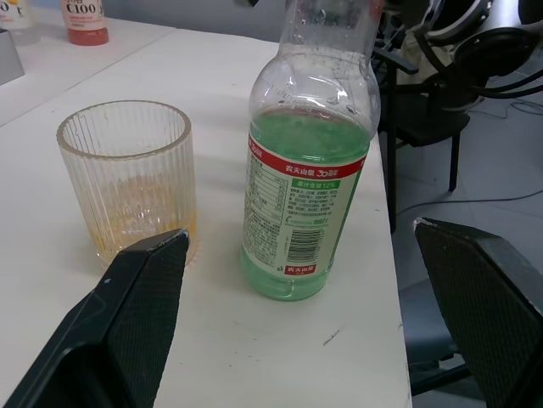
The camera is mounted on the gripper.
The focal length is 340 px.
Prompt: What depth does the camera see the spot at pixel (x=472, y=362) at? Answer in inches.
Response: Approx. 3.0 inches

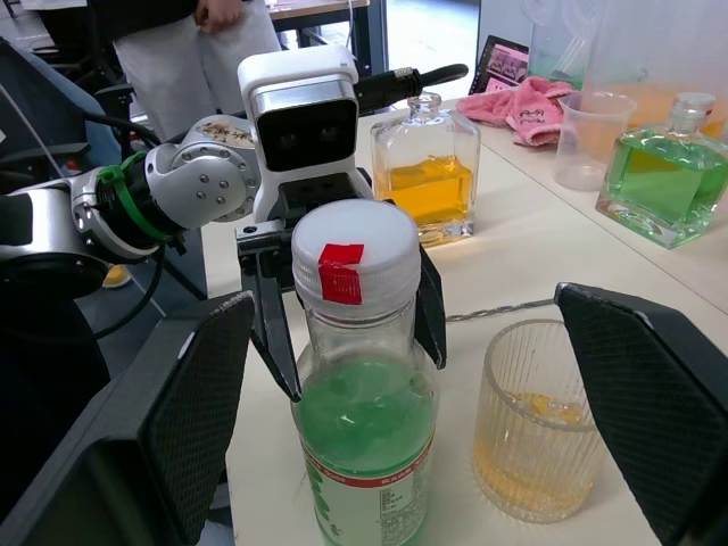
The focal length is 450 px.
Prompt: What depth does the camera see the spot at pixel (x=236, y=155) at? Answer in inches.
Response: Approx. 11.3 inches

